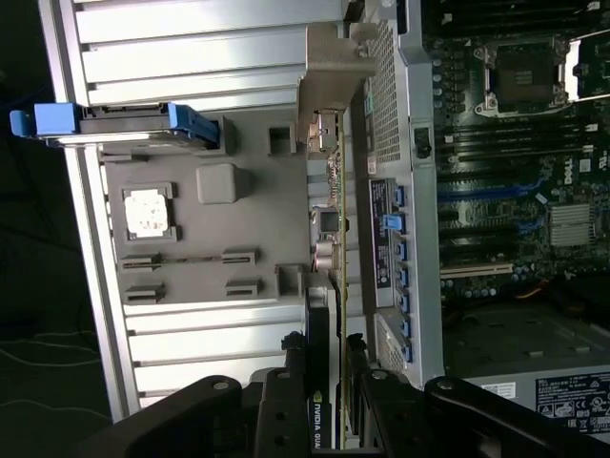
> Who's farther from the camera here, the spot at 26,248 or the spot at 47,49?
spot at 26,248
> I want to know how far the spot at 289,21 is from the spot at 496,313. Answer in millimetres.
375
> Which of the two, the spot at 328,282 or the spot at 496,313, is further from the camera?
spot at 496,313
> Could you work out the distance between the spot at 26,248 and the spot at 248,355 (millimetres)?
1205
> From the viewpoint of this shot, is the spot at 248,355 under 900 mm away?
Yes.
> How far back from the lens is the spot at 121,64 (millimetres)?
399
